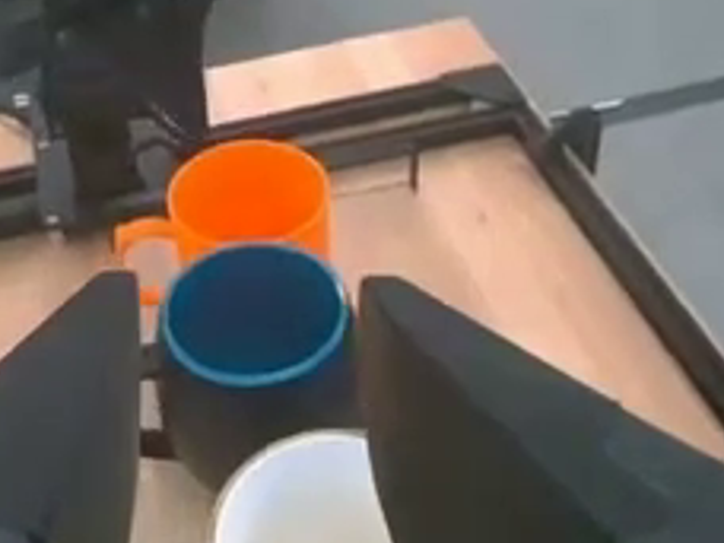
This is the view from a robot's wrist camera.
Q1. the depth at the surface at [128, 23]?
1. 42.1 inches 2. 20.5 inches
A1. 2

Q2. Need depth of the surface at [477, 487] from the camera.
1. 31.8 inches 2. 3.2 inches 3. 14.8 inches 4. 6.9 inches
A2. 2

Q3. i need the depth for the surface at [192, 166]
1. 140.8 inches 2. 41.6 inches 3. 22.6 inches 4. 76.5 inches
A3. 3

